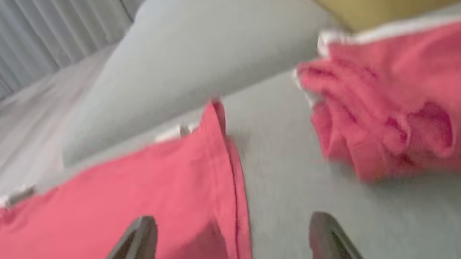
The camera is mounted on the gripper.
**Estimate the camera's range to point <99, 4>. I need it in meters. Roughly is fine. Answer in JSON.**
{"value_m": 3.76}

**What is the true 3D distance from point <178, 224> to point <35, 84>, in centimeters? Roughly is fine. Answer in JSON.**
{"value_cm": 408}

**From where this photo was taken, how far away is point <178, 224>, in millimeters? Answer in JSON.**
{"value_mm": 242}

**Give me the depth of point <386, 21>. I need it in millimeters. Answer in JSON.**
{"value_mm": 575}

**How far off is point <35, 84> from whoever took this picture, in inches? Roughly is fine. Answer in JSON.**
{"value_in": 151}

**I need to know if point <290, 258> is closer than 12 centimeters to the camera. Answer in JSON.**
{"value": false}

